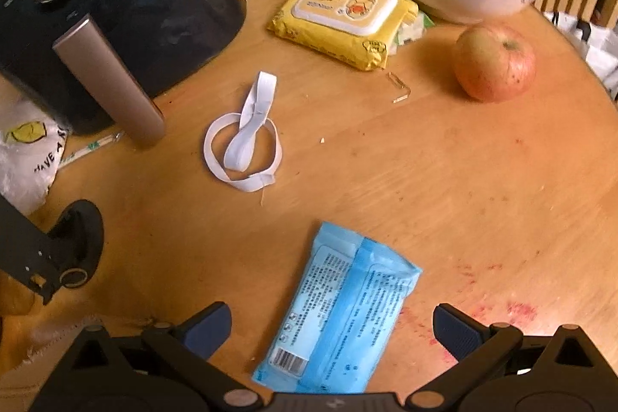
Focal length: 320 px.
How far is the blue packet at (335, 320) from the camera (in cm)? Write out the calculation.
True size ≈ 6.8 cm
Edge pixels: (292, 301), (386, 343)
Size in pixels = √((386 - 292)² + (343 - 301)²) = 103 px
Depth = focal length × true size / size in pixels = 320 × 6.8 / 103 = 21.1 cm
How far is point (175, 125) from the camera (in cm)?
25.9
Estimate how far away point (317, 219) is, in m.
0.23
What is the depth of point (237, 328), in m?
0.22
